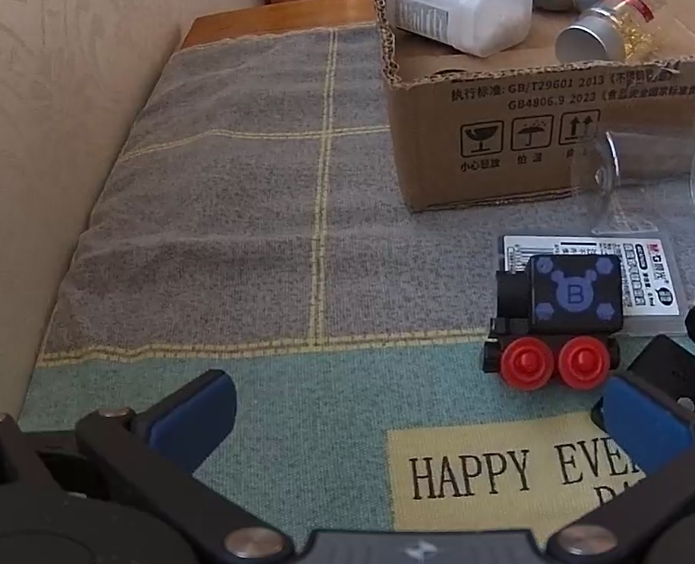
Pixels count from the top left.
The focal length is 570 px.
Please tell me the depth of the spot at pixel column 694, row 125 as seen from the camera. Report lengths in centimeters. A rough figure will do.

24 cm.

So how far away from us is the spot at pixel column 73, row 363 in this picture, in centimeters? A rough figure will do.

I'd say 25 cm.

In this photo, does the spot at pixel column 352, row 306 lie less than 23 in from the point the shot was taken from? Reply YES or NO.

YES

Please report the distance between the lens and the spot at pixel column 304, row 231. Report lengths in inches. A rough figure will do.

Approximately 11 in.

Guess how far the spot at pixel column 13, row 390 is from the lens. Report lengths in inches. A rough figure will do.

About 9 in.

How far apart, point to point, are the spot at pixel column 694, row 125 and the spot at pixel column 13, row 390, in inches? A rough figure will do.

14 in

